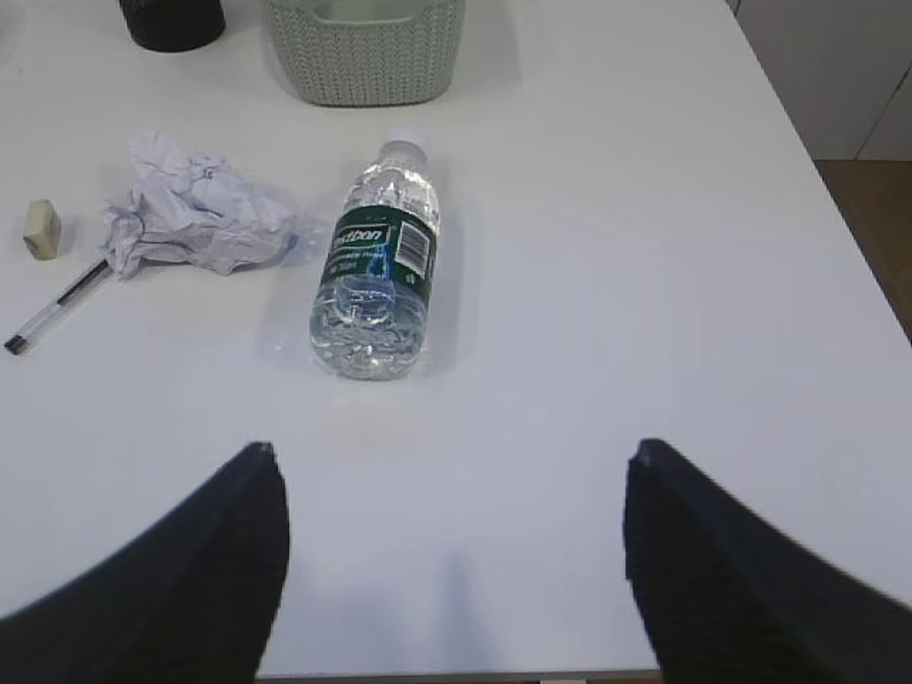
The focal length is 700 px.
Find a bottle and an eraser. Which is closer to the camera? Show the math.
Bottle: pixel (368, 317), depth ≈ 35.7 cm
Eraser: pixel (43, 221), depth ≈ 43.4 cm
Compare the depths: 35.7 < 43.4
Closer to the camera: bottle
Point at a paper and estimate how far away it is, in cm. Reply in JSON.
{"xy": [191, 213], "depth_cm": 40.1}
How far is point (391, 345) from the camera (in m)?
0.365
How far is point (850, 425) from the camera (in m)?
0.385
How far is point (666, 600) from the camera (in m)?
0.101
